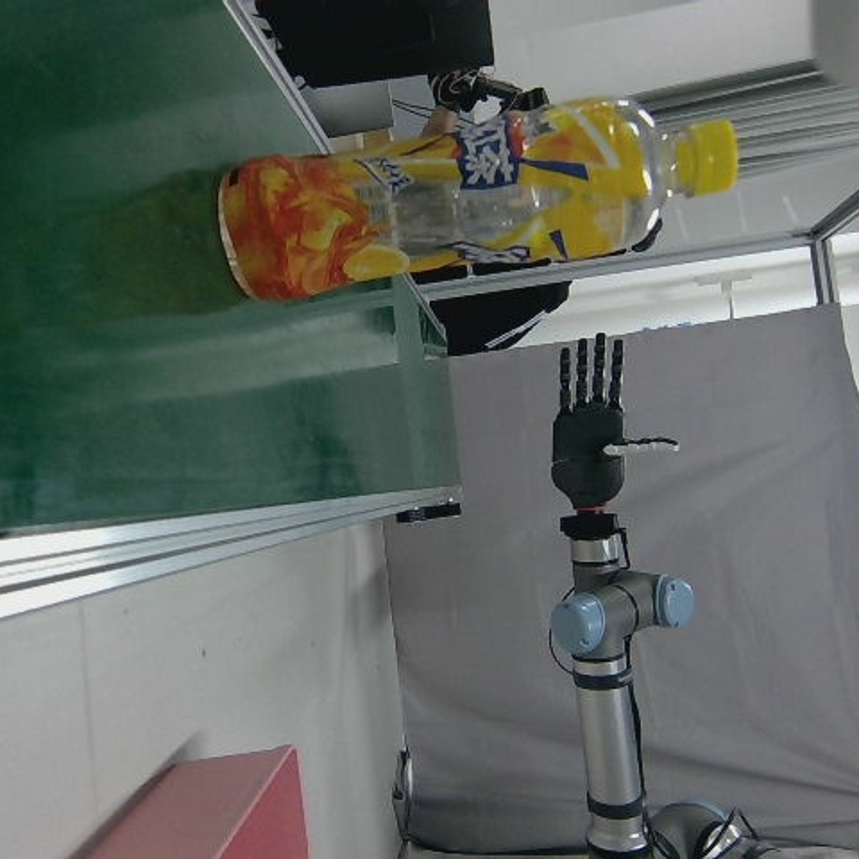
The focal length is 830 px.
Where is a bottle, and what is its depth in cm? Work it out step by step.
Location: (566, 183)
Opposite edges: (470, 127), (489, 262)
Apparent size = sqrt((489 - 470)^2 + (262 - 127)^2) = 136 px
Actual size ≈ 6.0 cm
Distance from the camera = focal length * actual size / apparent size = 830 * 6.0 / 136 = 36.6 cm
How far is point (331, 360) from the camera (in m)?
0.561
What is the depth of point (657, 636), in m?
1.603
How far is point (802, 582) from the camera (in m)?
1.556
